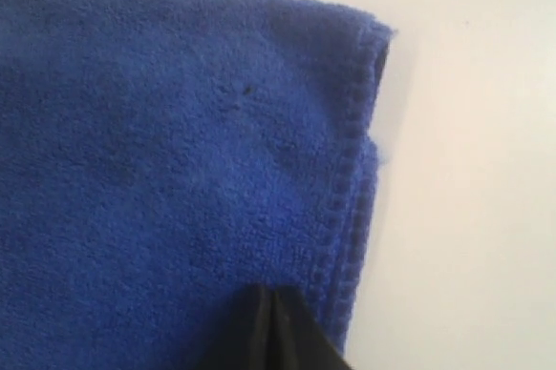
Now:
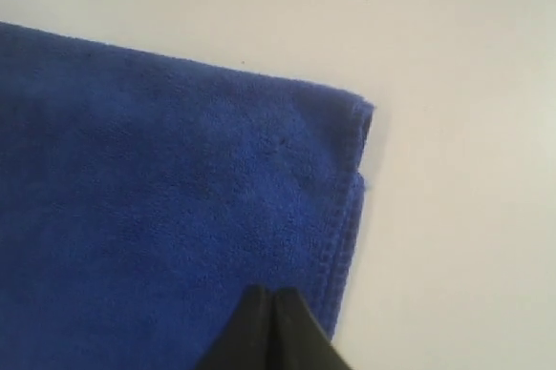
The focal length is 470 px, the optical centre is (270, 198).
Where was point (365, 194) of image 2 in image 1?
[379, 170]
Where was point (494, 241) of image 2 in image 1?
out of view
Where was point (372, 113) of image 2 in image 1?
[389, 41]
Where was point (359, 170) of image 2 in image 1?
[370, 132]
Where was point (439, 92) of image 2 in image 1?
out of view
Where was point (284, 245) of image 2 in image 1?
[253, 257]
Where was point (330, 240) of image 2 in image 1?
[325, 248]
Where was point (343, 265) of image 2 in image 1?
[347, 285]
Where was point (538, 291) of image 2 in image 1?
out of view
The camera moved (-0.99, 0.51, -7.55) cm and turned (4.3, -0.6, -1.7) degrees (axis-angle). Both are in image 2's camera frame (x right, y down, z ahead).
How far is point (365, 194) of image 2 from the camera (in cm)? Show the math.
In image 1: (379, 170)
Lens distortion: small
Without the rotation = (379, 170) rotated by (-4.3, 0.6, 1.7) degrees = (384, 209)
Parallax in x = 384 − 365 = 19 px
Pixels from centre = 384 − 270 = 114 px
Depth = (focal length × move right − pixels from centre × move ahead) ÷ parallax = (470 × (-0.99) − 114 × (-7.55)) ÷ 19 = (-465.3 − (-860.7)) ÷ 19 = 395.4 ÷ 19 = 20.8 cm
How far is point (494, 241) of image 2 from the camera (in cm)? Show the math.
In image 1: out of view, so can't triangulate
Depth by eye ≈ 20.1 cm
